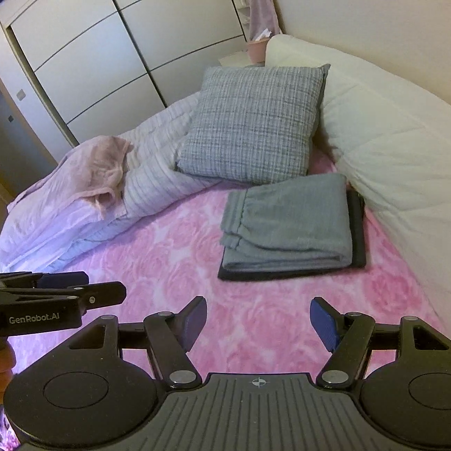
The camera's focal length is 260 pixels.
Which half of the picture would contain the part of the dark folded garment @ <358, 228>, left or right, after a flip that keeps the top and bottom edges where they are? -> left
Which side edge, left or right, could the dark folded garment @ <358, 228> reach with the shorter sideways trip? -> right
